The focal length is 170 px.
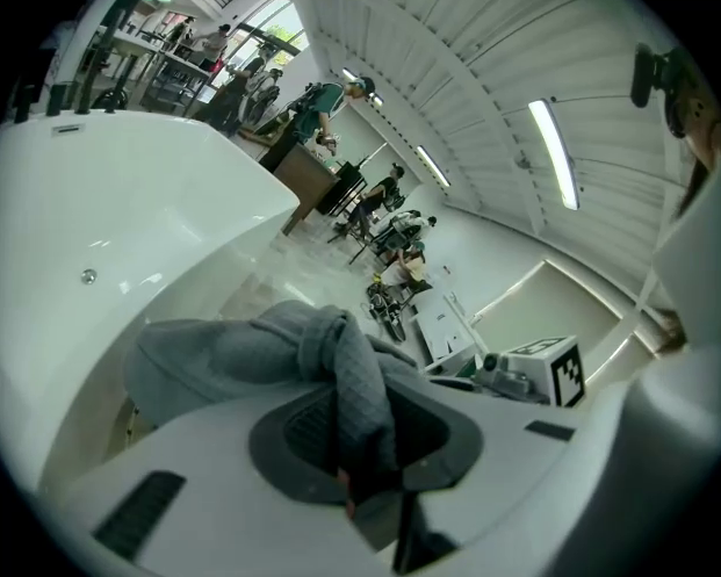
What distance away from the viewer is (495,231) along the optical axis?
2.932m

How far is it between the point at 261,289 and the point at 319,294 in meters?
0.523

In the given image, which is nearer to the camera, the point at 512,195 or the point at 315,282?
the point at 315,282

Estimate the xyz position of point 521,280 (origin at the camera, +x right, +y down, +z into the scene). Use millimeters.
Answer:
(2503, -128, 2143)

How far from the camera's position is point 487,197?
3.001 m

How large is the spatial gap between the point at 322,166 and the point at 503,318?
2.986m

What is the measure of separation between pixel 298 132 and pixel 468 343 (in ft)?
9.587

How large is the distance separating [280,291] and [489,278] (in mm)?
3125

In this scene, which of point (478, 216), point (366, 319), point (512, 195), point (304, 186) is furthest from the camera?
point (478, 216)

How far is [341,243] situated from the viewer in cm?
276.3

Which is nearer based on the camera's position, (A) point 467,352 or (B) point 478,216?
(A) point 467,352

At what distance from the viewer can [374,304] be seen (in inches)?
79.85

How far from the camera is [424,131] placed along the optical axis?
2.811 m

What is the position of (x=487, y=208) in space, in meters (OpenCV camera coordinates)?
(2.849, -1.810, 3.231)

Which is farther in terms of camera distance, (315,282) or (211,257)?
(315,282)

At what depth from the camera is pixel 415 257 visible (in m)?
2.611

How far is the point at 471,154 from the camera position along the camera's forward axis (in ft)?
7.775

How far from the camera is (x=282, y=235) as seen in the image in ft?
5.138

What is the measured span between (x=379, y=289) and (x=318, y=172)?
4.712 feet

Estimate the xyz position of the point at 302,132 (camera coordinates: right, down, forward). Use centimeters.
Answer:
(-55.5, -149.5, 129.9)

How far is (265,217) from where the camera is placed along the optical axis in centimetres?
46.2

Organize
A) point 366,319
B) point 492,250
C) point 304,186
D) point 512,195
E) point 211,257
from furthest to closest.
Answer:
point 492,250 → point 512,195 → point 366,319 → point 304,186 → point 211,257

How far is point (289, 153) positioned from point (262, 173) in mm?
791
